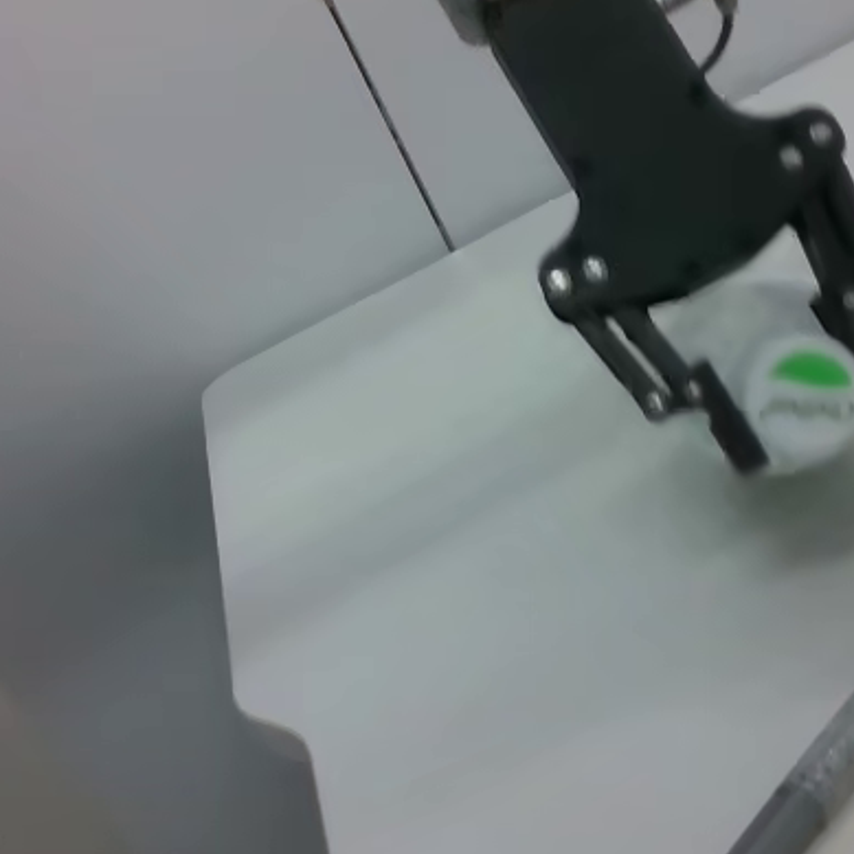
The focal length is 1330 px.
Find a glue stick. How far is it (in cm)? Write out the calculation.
Location: (806, 407)
Edges: (733, 399), (825, 332)
Apparent span = √((825 − 733)² + (399 − 332)²) = 114 px
Physical span ≈ 3.3 cm
Depth = focal length × physical span ÷ apparent span = 1330 × 3.3 ÷ 114 = 38.5 cm
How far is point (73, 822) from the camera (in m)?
1.234
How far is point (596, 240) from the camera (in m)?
0.378
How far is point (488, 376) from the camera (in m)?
0.663
